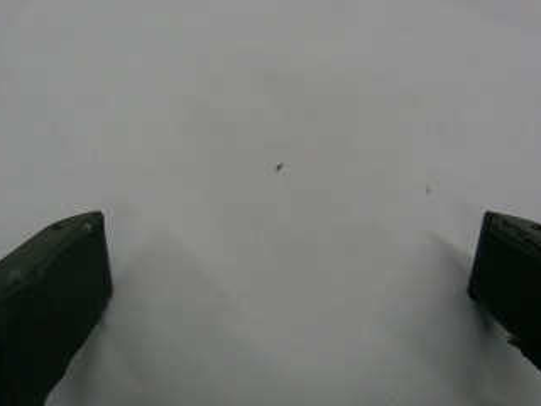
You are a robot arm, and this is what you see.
| the point at 404,78 distance from viewpoint | 13 centimeters. |
| less depth (the point at 377,83 vs the point at 261,356) | The point at 261,356. |
| distance between the point at 245,129 and the point at 377,83 | 5 centimeters. |
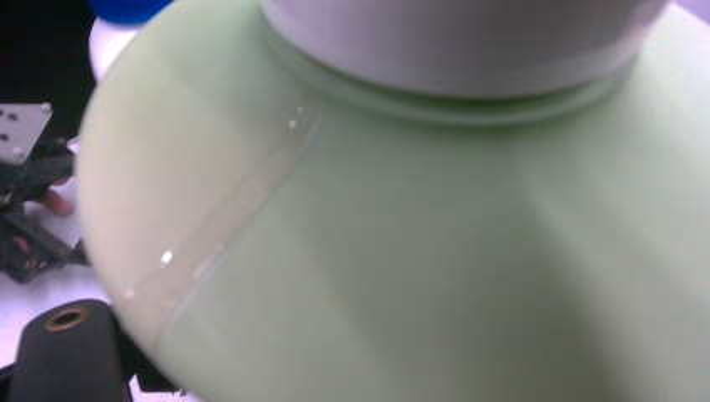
| the point at 32,255 distance from viewpoint | 27 centimeters. |
| less depth (the point at 49,255 vs the point at 49,200) | The point at 49,255. |
| distance between the point at 49,200 and the point at 42,171 | 3 centimeters. |
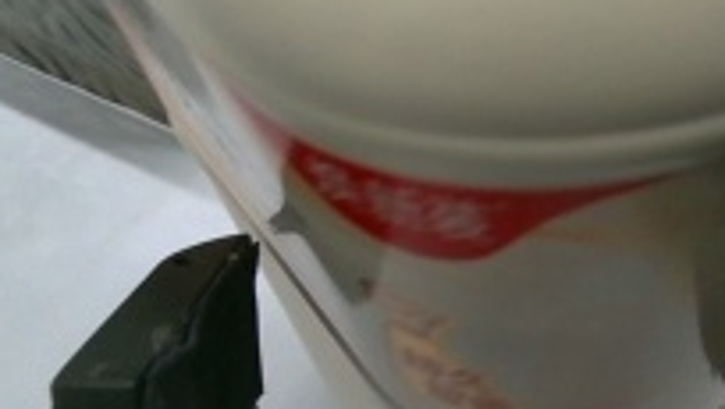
| the point at 321,382 distance from viewpoint | 22 centimeters. |
| less depth (the point at 108,126 vs the point at 179,350) | The point at 179,350. |
| distance between the point at 90,389 and the point at 8,19 | 26 centimeters. |
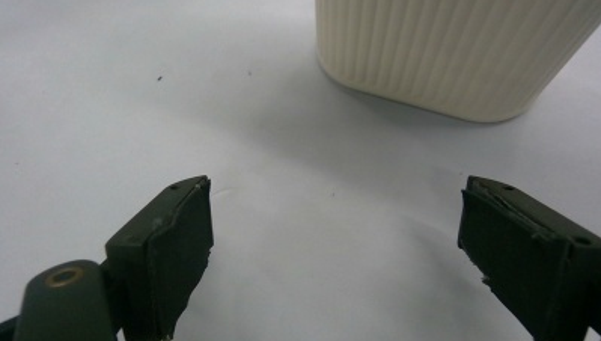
| the point at 466,47 distance from viewpoint | 11 centimeters. |
| less depth (the point at 64,269 vs the point at 369,294) | The point at 64,269. |
| distance between the point at 64,269 and the point at 298,56 | 13 centimeters. |
